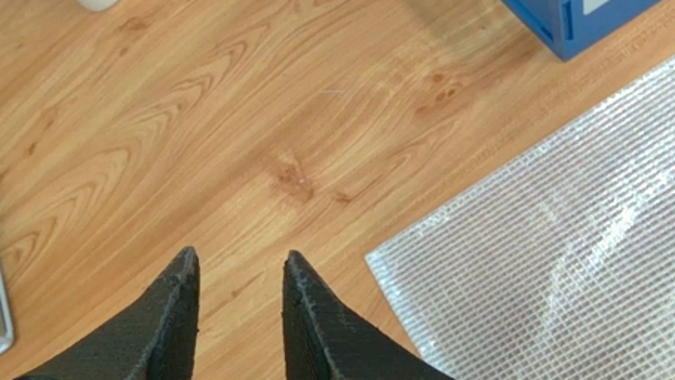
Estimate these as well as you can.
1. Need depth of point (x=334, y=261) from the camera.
~32.5 centimeters.
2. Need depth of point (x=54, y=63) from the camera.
~45.1 centimeters.
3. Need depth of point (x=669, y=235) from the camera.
~28.0 centimeters.
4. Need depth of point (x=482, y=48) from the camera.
~33.6 centimeters.
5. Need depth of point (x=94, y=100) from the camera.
~42.4 centimeters.
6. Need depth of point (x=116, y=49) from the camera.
~43.2 centimeters.
